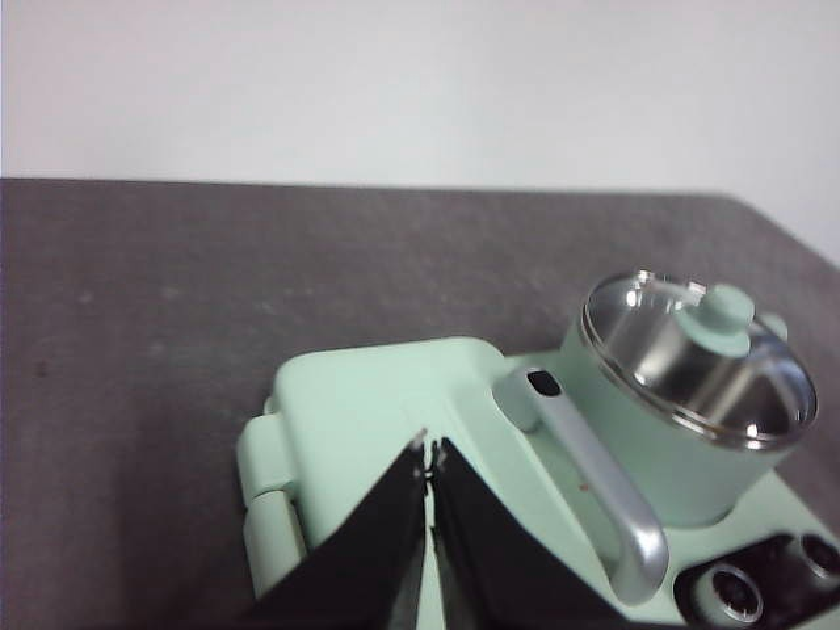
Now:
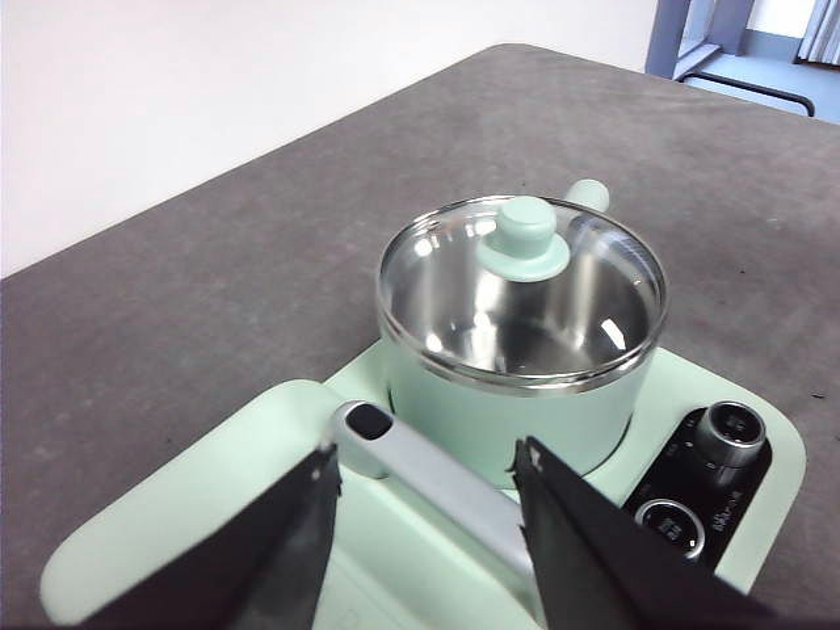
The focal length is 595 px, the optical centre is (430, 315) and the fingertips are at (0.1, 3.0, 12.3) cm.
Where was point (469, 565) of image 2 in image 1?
[573, 521]
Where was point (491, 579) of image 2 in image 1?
[586, 538]
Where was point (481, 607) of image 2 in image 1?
[571, 550]
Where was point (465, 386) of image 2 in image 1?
[625, 395]
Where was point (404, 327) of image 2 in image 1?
[598, 334]
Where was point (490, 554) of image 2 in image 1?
[606, 520]
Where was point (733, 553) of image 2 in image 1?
out of view
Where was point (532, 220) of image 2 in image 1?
[735, 307]
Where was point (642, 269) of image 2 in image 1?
[799, 398]
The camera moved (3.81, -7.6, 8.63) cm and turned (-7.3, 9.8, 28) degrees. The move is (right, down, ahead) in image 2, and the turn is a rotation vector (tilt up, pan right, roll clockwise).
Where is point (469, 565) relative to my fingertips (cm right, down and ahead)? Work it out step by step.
In image 1: (573, 521)
Lens distortion: small
Corrected for the turn = (573, 521) rotated by (7.3, -9.8, -28) degrees = (527, 375)
Parallax in y = 375 - 565 = -190 px
Pixels from centre = 375 - 315 = 60 px
Depth = (focal length · move down - pixels from centre · move ahead) / parallax = (595 · (-7.6) - 60 · 8.63) / (-190) = (-4522 - 517.8) / (-190) = -5039.8 / (-190) = 26.5 cm
Right of the camera = (x - centre x) · depth / focal length = (469 - 430) · 26.5 / 595 = 1.7 cm
Down from the camera = (y - centre y) · depth / focal length = (565 - 315) · 26.5 / 595 = 11.1 cm
Offset = (right, down, depth) - fingertips = (1.7, 11.1, 26.5) - (0.1, 3.0, 12.3) = (1.6, 8.1, 14.2) cm
Between the fingers? no
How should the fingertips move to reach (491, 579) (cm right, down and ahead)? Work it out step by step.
In image 1: (586, 538)
Lens distortion: small
Corrected for the turn = (586, 538) rotated by (7.3, -9.8, -28) degrees = (544, 383)
Parallax in y = 383 - 579 = -196 px
Pixels from centre = 383 - 315 = 68 px
Depth = (focal length · move down - pixels from centre · move ahead) / parallax = (595 · (-7.6) - 68 · 8.63) / (-196) = (-4522 - 586.84) / (-196) = -5108.84 / (-196) = 26.1 cm
Right of the camera = (x - centre x) · depth / focal length = (491 - 430) · 26.1 / 595 = 2.7 cm
Down from the camera = (y - centre y) · depth / focal length = (579 - 315) · 26.1 / 595 = 11.6 cm
Offset = (right, down, depth) - fingertips = (2.7, 11.6, 26.1) - (0.1, 3.0, 12.3) = (2.6, 8.6, 13.8) cm
Between the fingers? no
